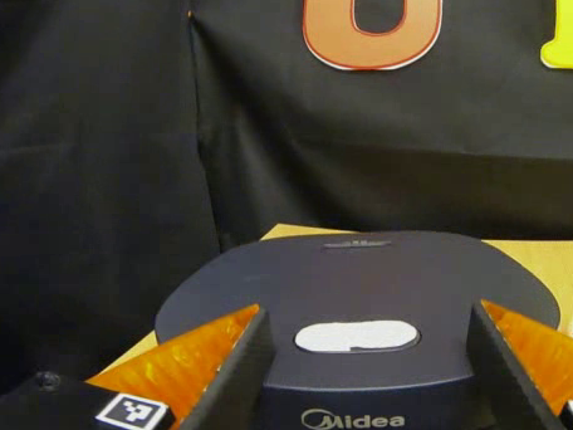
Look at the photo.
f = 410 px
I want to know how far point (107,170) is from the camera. about 0.822 m
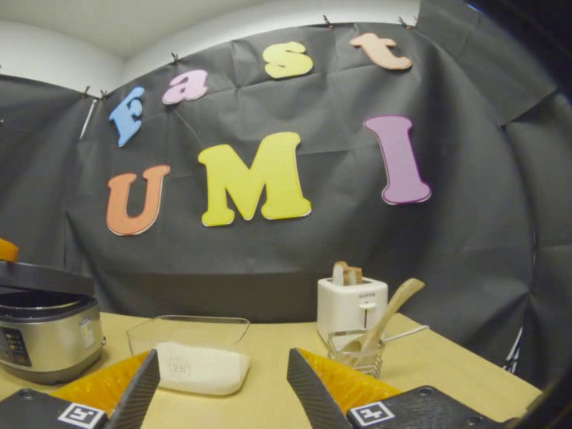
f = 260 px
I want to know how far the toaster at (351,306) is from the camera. about 0.508 m
